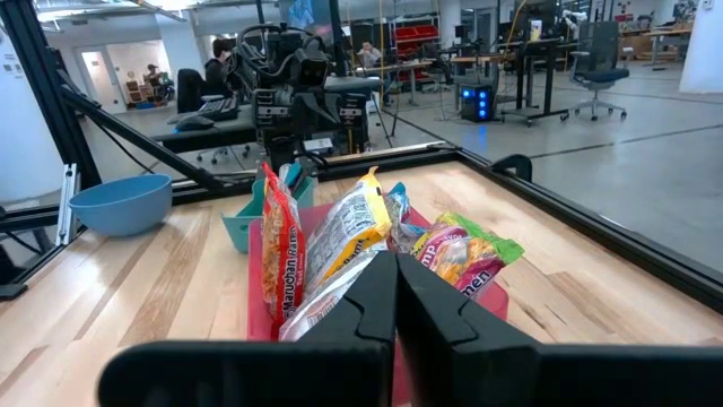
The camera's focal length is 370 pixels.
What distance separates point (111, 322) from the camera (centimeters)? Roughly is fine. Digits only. 39
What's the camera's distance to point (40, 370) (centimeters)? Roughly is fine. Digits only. 33
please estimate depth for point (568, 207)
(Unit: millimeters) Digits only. 499
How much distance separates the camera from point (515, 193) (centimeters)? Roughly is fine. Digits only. 60
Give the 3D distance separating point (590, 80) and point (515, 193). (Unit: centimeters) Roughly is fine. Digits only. 500
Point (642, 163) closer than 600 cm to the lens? yes
